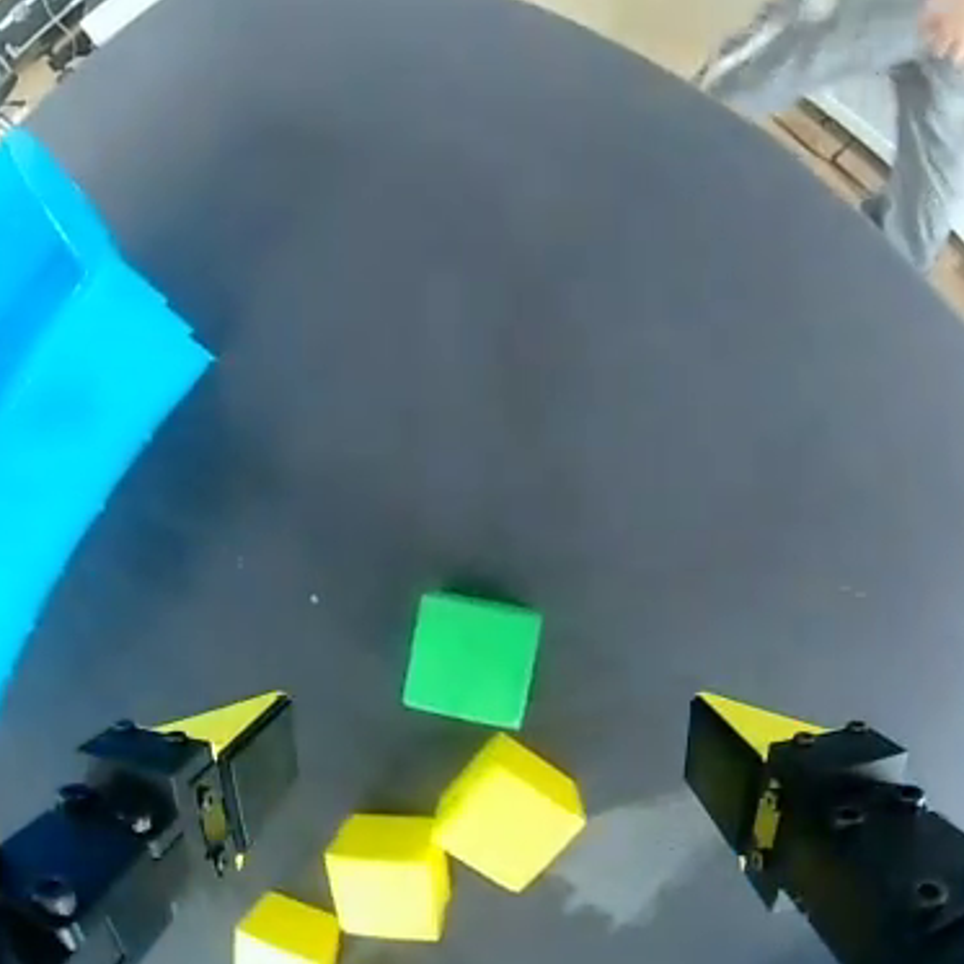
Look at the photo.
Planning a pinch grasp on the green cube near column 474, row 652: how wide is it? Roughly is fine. about 0.03 m
